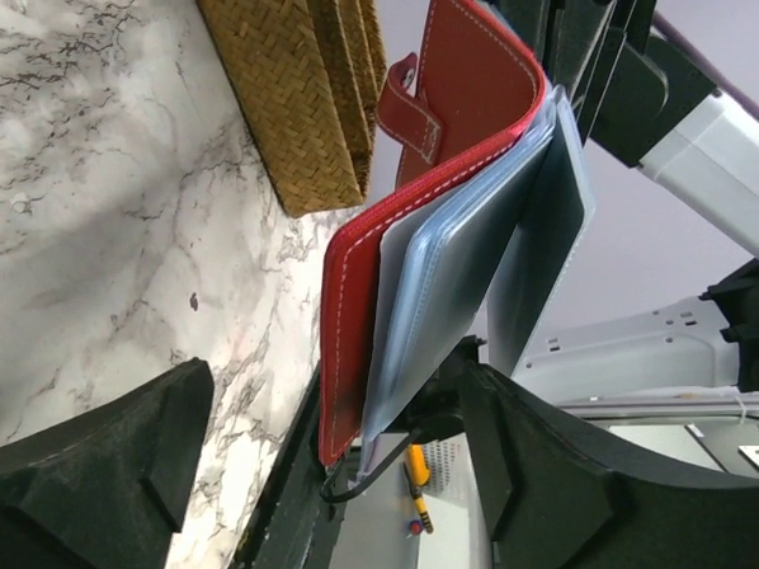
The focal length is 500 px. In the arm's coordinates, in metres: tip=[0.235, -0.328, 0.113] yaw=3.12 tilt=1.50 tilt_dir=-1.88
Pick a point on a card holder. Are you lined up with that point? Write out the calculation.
Card holder: pixel (477, 98)
Going straight down, the gripper lands at: (334, 374)
Error right in the image ≈ -0.010 m, after correcting for the viewing angle (in raw pixels, the point is right of the landing spot)
Error up in the image ≈ 0.086 m
Image right, in the arm's axes = (cos(yaw), sin(yaw)) = (cos(3.12), sin(3.12)) = (-1.000, 0.022)
Image up, in the arm's axes = (-sin(yaw), cos(yaw)) = (-0.022, -1.000)
Move = error right × image right + error up × image up = -0.010 × (-1.000, 0.022) + 0.086 × (-0.022, -1.000) = (0.008, -0.086) m
Target = tip + move = (0.235, -0.328) + (0.008, -0.086) = (0.243, -0.414) m
Length of the move = √(0.008² + (-0.086)²) = 0.086 m
Lined up (within 0.02 m)? 0.086 ≥ 0.02, so no
